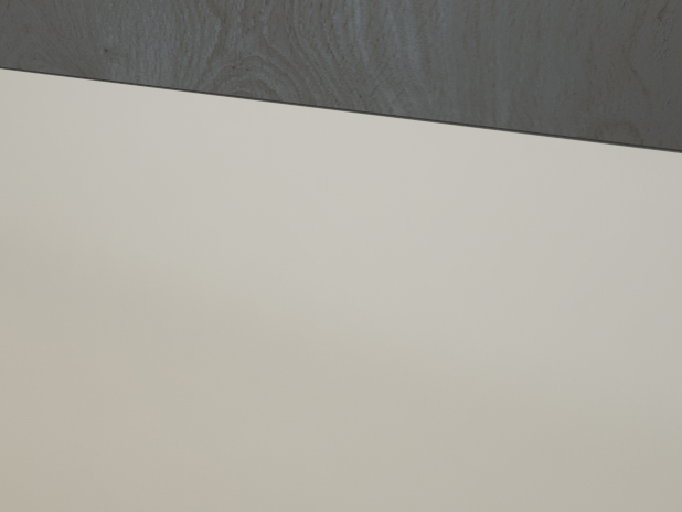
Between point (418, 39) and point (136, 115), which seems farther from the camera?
point (136, 115)

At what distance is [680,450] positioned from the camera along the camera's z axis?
0.28 m

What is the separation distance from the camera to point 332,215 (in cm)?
34

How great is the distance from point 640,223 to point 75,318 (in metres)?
0.28

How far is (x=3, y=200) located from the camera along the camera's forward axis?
0.47 m

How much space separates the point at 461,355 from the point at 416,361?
0.02 metres

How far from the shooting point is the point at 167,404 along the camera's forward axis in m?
0.43

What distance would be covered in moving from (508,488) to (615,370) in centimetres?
6

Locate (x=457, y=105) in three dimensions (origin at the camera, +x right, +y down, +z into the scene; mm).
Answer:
(35, -46, 292)

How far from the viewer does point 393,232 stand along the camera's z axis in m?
0.32

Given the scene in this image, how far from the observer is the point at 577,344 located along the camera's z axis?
293 millimetres

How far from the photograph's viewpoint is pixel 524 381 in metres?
0.31

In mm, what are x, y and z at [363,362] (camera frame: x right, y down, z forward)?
(8, 37, 352)

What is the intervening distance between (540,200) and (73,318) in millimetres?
255

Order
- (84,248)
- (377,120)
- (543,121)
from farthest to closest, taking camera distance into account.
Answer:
(84,248), (377,120), (543,121)

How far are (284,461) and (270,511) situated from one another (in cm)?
3

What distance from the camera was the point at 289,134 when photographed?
1.11 feet

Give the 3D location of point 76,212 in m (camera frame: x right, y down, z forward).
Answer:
(-0.12, -0.02, 0.43)

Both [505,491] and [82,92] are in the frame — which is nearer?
[505,491]

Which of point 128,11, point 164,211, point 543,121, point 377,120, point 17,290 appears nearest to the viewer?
point 543,121

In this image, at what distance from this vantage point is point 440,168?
0.30 metres

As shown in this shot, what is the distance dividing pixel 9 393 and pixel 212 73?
0.24 m

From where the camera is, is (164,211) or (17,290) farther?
(17,290)
